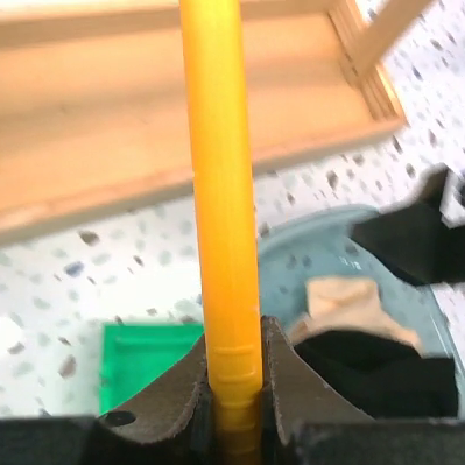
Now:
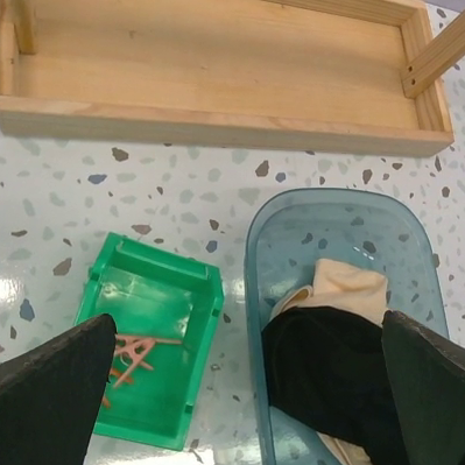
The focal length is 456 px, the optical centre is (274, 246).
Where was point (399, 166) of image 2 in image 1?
[359, 158]
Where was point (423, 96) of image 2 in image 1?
[368, 83]
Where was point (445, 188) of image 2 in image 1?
[409, 167]
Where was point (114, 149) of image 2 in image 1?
[82, 233]
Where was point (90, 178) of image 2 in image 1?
[67, 271]
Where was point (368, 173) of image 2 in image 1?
[333, 175]
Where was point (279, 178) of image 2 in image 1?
hidden
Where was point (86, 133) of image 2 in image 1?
[50, 229]
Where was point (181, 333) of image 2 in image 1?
hidden
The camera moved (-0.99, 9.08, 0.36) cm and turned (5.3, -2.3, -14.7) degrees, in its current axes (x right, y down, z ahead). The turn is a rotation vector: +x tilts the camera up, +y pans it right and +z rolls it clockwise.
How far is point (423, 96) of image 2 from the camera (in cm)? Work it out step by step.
Match in image 1: (368, 83)
Lens distortion: small
Corrected for the turn = (368, 83) rotated by (-5.3, 2.3, 14.7) degrees = (417, 158)
Parallax in y = 158 − 96 = 62 px
Pixels from centre = 158 − 246 = -88 px
Depth = (focal length × move down − pixels from centre × move ahead) / parallax = (456 × 9.08 − (-88) × 0.36) / 62 = (4140.48 − (-31.68)) / 62 = 4172.16 / 62 = 67.3 cm
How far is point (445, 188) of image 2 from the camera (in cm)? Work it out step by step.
Match in image 1: (409, 167)
Lens distortion: small
Corrected for the turn = (409, 167) rotated by (-5.3, 2.3, 14.7) degrees = (438, 248)
Parallax in y = 248 − 188 = 60 px
Pixels from centre = 248 − 246 = 2 px
Depth = (focal length × move down − pixels from centre × move ahead) / parallax = (456 × 9.08 − 2 × 0.36) / 60 = (4140.48 − 0.72) / 60 = 4139.76 / 60 = 69.0 cm
